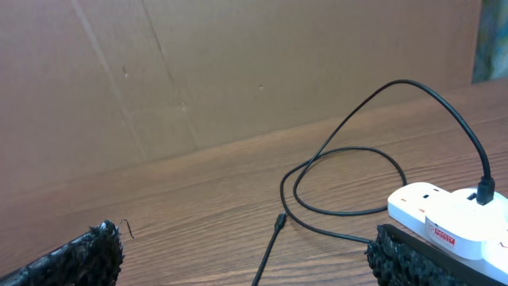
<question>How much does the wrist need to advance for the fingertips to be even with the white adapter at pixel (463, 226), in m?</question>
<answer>Approx. 0.101 metres.</answer>
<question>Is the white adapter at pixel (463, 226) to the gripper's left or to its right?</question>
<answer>It's right for the white adapter at pixel (463, 226).</answer>
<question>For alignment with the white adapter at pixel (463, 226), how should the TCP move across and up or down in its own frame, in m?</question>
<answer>Shift 0.184 metres right and 0.088 metres down.</answer>
